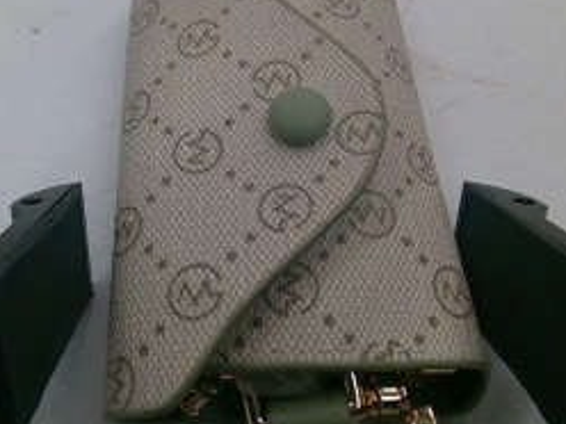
In camera coordinates, the little pouch at (279, 197) has a depth of 7.9 cm.
The estimated depth of the surface at (183, 363) from the camera is 6.9 cm.
Seen from the camera, the surface at (306, 5) lies at a depth of 10.3 cm.
